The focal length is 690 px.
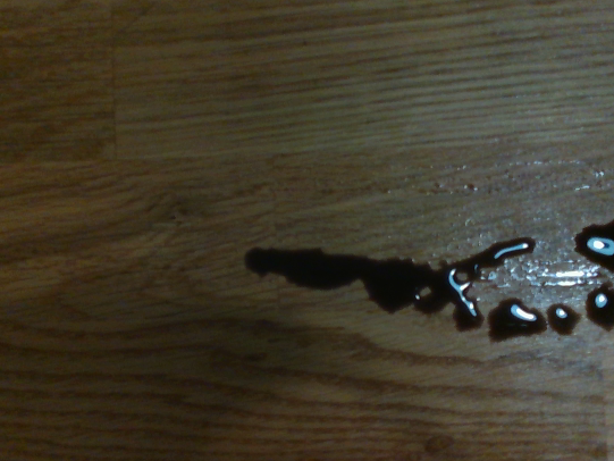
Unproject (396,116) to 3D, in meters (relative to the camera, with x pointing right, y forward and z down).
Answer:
(0.028, 0.219, -0.036)

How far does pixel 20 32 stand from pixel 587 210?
18.7cm

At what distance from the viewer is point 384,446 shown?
0.699ft

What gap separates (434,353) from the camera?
21.4cm

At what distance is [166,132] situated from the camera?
21.9 cm

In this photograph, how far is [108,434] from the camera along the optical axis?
214 mm

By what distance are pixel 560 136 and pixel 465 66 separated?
3.7 cm

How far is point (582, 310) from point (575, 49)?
8.2 cm

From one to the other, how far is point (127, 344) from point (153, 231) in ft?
0.12

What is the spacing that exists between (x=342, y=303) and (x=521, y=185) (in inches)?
2.66

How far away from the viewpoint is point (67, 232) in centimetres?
21.8

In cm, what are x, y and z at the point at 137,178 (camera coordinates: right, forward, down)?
(-5.4, 21.9, -1.6)

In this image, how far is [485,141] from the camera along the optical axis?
21.9cm

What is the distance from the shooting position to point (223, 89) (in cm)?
22.0

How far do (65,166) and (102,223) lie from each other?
0.02 meters

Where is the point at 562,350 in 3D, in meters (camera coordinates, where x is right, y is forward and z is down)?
(0.079, 0.214, 0.037)

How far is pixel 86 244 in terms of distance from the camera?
21.8cm

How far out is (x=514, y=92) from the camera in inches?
8.64
